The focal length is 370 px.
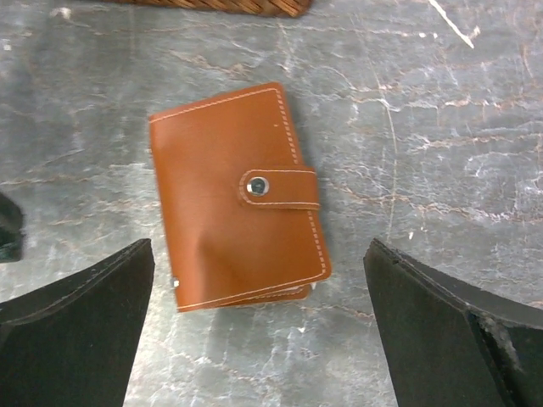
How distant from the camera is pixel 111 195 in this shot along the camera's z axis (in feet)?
0.68

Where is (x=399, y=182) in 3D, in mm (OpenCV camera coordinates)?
(68, -11, 197)

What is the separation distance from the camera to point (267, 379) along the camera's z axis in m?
0.19

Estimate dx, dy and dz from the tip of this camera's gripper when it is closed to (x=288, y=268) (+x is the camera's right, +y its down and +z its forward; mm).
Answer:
(13, 14, 28)

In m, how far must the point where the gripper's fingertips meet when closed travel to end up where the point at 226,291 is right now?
0.04

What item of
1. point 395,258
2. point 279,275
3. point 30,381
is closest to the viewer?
point 30,381

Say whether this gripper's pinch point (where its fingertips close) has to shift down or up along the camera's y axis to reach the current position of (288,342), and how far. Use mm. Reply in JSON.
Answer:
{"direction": "down", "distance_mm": 56}

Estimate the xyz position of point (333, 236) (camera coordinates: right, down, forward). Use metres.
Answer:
(0.033, 0.017, 0.196)

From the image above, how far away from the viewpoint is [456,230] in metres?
0.19

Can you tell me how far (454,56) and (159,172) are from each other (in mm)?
173

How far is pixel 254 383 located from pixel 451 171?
6.00 inches

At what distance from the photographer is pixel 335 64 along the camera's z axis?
0.680ft

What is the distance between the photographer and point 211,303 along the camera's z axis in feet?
0.59

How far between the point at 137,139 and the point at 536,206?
21.9cm

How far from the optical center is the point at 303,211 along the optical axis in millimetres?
181

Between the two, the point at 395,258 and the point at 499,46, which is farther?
the point at 499,46

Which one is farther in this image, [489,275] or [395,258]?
[489,275]

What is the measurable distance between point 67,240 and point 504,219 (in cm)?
23.8

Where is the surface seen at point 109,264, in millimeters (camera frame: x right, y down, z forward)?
(-50, 19, 111)

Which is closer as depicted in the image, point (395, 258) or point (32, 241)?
point (395, 258)

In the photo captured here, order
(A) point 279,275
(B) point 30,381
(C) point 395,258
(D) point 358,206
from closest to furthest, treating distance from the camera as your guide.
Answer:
1. (B) point 30,381
2. (C) point 395,258
3. (A) point 279,275
4. (D) point 358,206

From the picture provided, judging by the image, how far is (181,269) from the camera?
0.601 ft

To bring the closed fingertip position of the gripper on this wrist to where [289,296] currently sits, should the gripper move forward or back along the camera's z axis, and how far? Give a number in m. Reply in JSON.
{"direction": "forward", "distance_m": 0.040}

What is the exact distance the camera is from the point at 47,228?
20.6cm

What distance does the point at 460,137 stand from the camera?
19.8 centimetres

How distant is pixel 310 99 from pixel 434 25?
81mm
